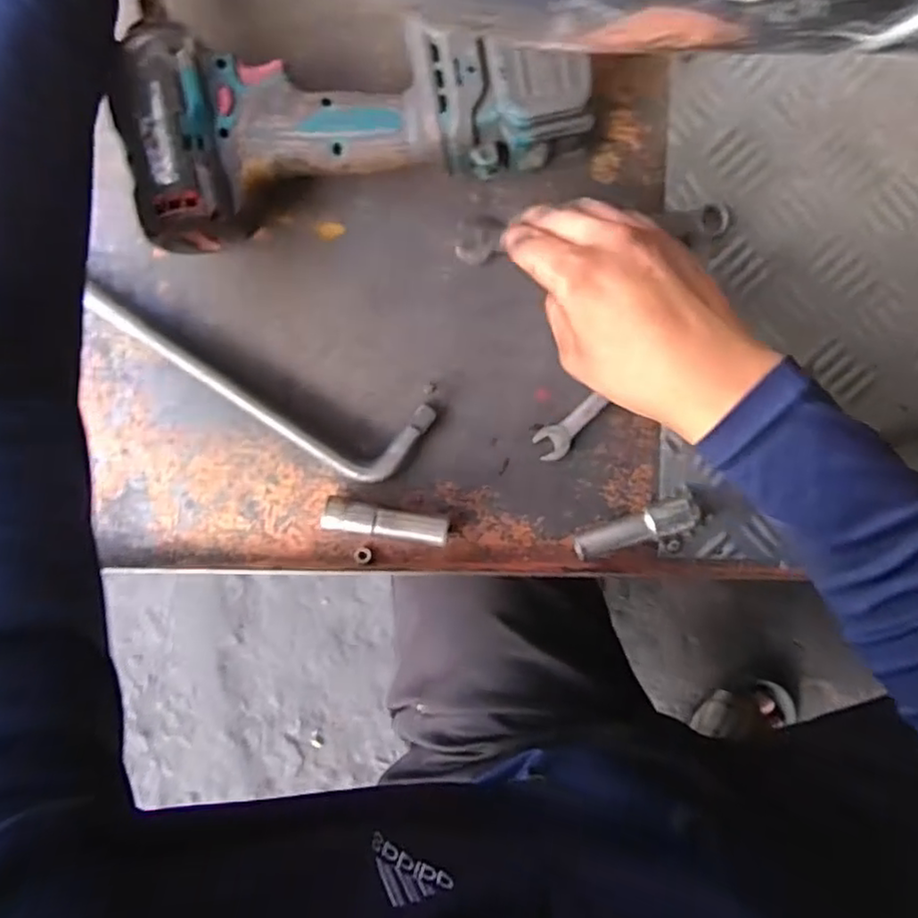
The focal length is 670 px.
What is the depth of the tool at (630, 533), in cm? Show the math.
Edges: (573, 545), (702, 511)
Physical size parallel to the image plane ≈ 8.0 cm
Size in the image = √((702 − 573)² + (545 − 511)²) = 133 px
Depth = focal length × physical size / size in the image = 670 × 8.0 / 133 = 40.3 cm
